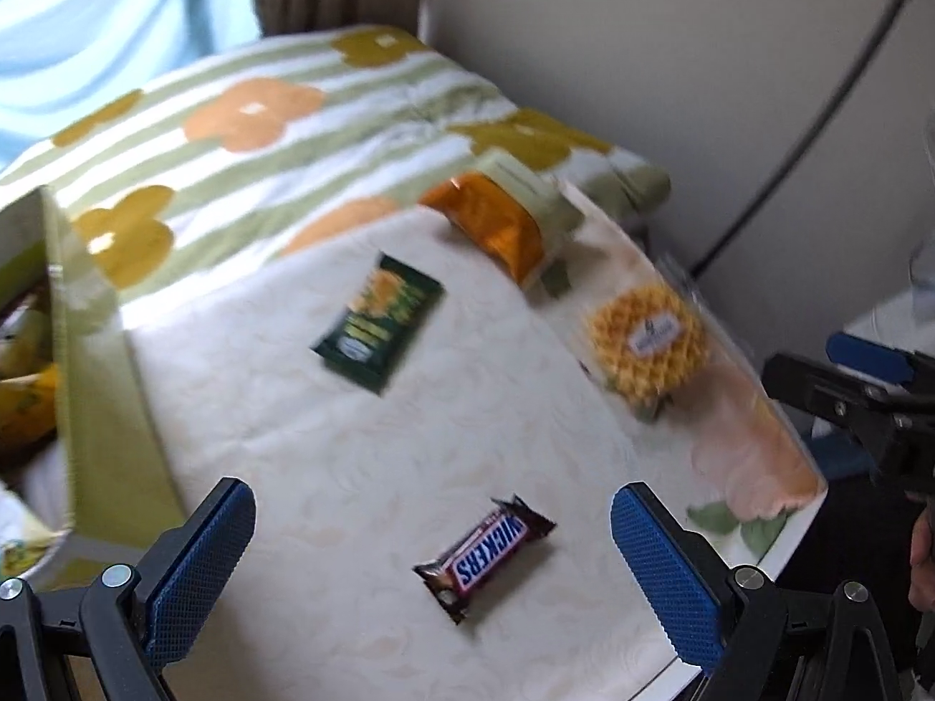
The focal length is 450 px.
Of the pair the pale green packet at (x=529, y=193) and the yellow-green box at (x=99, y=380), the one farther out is the pale green packet.
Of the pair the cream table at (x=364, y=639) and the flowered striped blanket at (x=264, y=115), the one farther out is the flowered striped blanket.
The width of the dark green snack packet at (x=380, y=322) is 0.054 m.
